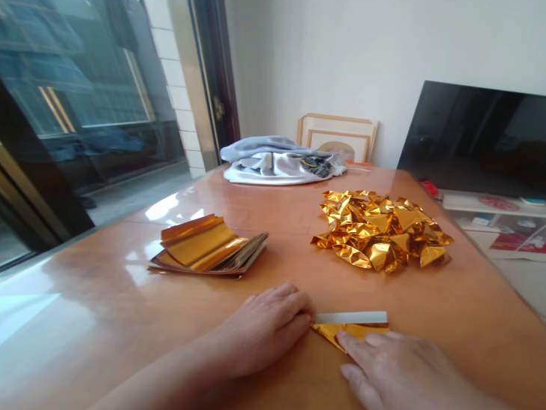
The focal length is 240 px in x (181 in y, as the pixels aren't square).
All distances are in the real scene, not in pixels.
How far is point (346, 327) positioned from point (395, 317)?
75 millimetres

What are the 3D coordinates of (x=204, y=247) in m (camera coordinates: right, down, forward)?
(-0.107, 0.096, 0.458)

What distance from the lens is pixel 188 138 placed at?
60.75 inches

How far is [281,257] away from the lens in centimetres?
47.0

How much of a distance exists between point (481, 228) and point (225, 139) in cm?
170.4

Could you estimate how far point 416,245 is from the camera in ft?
1.374

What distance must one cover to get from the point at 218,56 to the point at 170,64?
0.775 feet

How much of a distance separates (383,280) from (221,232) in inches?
12.70

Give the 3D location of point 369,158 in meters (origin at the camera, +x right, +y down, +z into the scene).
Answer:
(0.613, -0.408, 1.449)

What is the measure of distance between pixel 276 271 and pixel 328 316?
0.466ft

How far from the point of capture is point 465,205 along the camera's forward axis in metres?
1.182

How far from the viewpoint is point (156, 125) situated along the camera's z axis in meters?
1.956

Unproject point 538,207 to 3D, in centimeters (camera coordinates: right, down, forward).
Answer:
(167.0, 1.7, 110.6)

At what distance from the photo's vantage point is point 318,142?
5.002 feet

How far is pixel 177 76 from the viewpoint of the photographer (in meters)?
1.339

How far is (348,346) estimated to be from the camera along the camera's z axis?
258mm

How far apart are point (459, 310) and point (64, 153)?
1.373 m

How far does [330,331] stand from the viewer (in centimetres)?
30.2
